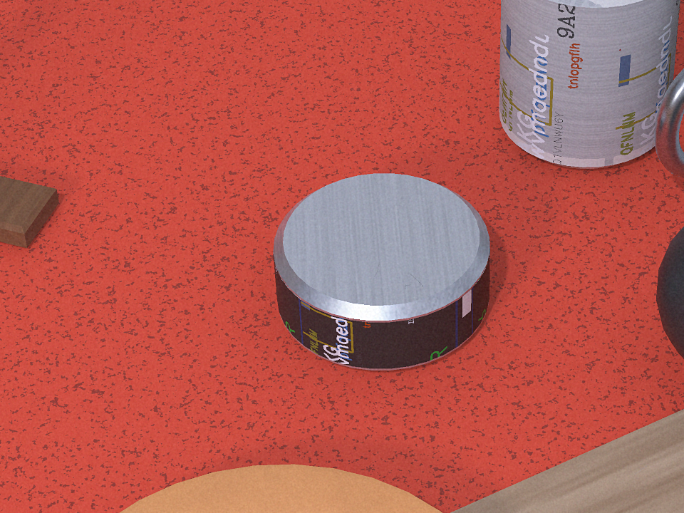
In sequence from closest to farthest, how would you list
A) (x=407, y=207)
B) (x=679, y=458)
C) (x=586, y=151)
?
(x=679, y=458)
(x=407, y=207)
(x=586, y=151)

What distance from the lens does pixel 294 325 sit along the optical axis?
2.629ft

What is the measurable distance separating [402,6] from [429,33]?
0.084ft

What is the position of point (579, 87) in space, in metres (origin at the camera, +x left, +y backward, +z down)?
(-0.098, -0.845, -0.069)

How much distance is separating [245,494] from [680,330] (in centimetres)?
17.0

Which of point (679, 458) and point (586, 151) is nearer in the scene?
point (679, 458)

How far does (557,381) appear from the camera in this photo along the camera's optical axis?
790 millimetres

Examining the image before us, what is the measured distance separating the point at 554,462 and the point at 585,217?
0.449ft

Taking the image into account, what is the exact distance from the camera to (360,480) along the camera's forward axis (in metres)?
0.731

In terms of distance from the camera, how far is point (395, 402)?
0.786 m

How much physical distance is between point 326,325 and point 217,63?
0.205 metres

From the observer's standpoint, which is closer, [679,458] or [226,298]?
[679,458]

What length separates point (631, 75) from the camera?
84.3 centimetres

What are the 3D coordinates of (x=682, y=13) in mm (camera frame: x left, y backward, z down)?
(-159, -961, -114)

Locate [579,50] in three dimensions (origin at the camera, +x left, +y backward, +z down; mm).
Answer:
(-96, -832, -84)

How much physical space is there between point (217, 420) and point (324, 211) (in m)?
0.096

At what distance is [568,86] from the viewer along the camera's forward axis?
2.775ft

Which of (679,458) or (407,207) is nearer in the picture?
(679,458)

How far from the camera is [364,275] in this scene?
0.787m

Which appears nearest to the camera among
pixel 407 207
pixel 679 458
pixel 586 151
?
pixel 679 458

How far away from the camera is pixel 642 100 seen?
2.809ft

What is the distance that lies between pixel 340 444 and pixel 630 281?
0.475ft

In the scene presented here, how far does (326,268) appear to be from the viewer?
31.13 inches
